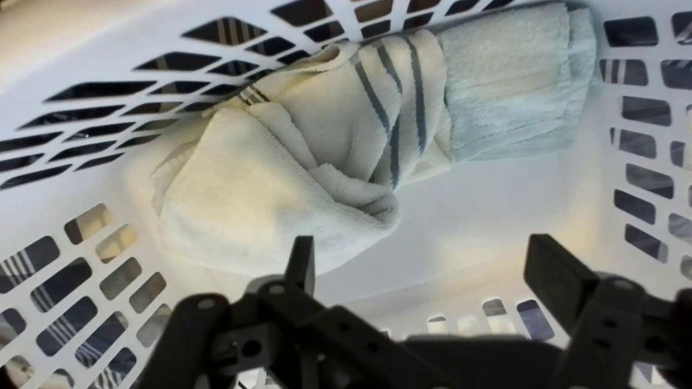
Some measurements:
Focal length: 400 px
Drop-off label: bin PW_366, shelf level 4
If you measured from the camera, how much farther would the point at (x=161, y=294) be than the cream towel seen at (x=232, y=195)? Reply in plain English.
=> Around 12.5 centimetres deeper.
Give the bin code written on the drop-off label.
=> The bin code is PW_366.
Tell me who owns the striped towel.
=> I can't tell who owns the striped towel from a photo.
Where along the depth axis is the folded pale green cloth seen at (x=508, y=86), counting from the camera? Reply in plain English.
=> I'd estimate 34.8 centimetres.
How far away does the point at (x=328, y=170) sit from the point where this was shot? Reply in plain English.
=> 30.1 centimetres or so.
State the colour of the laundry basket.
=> The laundry basket is white.
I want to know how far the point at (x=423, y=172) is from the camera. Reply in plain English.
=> That's 37.1 centimetres.
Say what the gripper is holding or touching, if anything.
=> Nothing; it's empty.
